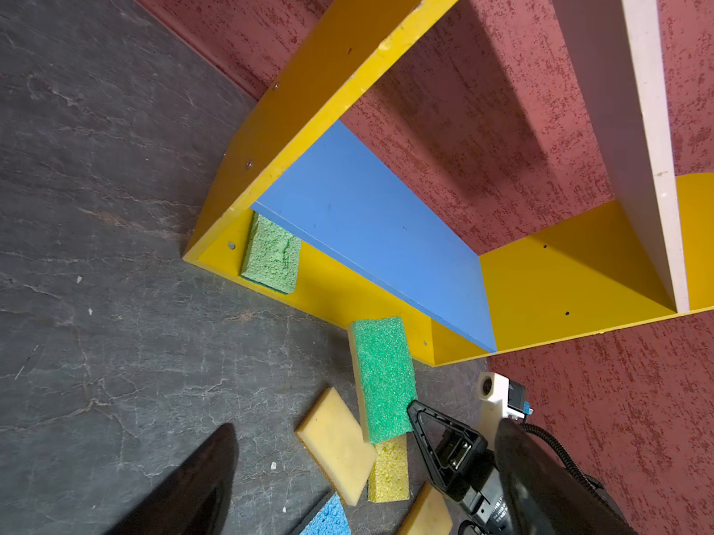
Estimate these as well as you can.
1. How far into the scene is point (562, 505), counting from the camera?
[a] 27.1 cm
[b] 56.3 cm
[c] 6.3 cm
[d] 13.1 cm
[c] 6.3 cm
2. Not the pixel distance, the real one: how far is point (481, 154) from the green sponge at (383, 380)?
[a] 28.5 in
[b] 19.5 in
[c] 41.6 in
[b] 19.5 in
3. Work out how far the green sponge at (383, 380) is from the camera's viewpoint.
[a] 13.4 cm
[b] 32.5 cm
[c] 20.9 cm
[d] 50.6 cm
[b] 32.5 cm
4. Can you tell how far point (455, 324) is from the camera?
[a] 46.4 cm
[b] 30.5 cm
[a] 46.4 cm
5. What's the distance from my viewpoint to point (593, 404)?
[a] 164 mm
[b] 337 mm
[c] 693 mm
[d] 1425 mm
[c] 693 mm
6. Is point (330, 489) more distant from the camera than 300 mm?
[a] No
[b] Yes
[b] Yes
